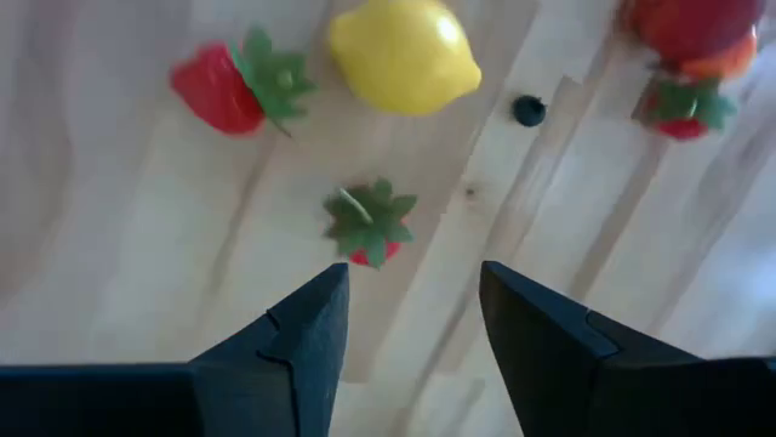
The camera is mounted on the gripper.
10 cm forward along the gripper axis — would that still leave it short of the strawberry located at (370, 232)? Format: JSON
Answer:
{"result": false}
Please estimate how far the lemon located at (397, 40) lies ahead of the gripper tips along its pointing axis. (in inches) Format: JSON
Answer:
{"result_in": 2.0}
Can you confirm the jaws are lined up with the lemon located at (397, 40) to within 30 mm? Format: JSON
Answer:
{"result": false}
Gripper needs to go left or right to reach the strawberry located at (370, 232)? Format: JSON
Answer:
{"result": "left"}
